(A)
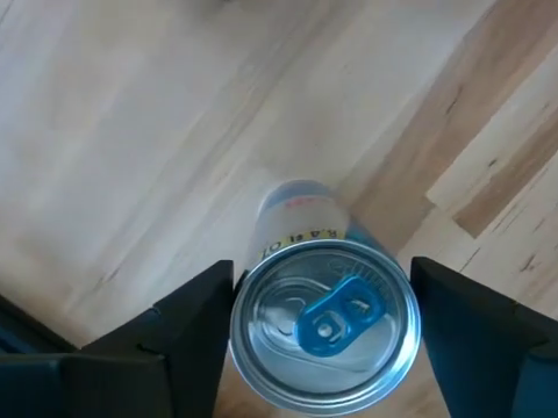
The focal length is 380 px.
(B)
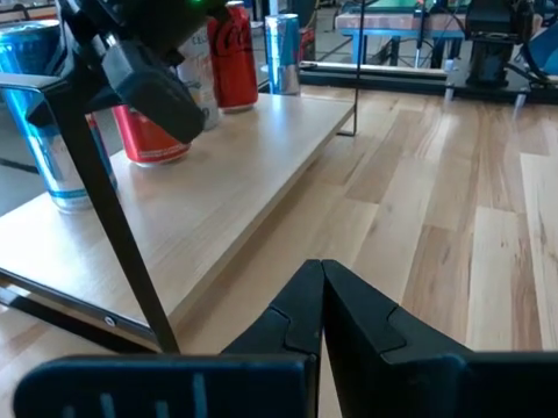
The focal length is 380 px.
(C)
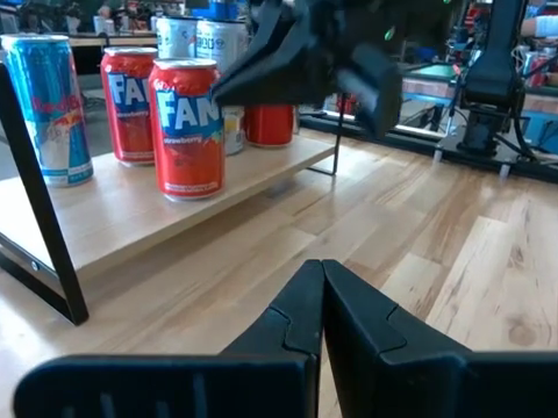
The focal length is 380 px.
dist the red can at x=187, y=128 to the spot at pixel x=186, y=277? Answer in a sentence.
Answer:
The straight-line distance between the red can at x=187, y=128 and the spot at pixel x=186, y=277 is 13.0 centimeters.
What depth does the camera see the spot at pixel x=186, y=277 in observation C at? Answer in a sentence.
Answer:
As far as I can tell, the spot at pixel x=186, y=277 in observation C is 32.8 centimeters from the camera.
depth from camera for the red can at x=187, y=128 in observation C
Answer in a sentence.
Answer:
Looking through the camera, the red can at x=187, y=128 in observation C is about 33.2 centimeters away.
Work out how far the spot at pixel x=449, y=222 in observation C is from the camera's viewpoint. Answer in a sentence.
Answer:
The spot at pixel x=449, y=222 in observation C is at a depth of 44.3 centimeters.
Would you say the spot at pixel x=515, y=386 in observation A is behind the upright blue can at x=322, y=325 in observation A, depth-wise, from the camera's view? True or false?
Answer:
False.
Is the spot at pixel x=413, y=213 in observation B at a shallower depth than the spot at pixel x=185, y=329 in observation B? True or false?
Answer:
False.
